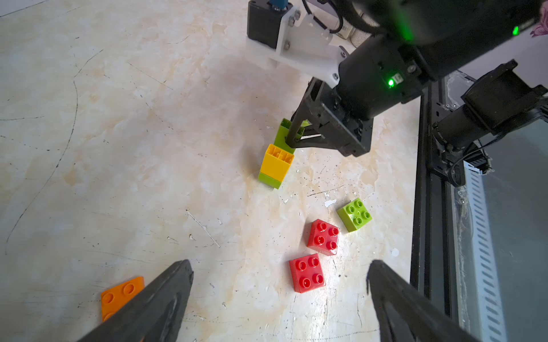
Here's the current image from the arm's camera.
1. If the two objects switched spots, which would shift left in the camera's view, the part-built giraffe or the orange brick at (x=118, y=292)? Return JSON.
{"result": "the part-built giraffe"}
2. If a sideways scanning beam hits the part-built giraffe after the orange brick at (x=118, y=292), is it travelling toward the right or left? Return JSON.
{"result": "right"}
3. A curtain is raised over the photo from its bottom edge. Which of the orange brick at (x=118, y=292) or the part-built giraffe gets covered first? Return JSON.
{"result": "the orange brick"}
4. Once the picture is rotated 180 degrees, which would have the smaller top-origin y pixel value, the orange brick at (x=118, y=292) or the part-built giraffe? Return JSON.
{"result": "the orange brick"}
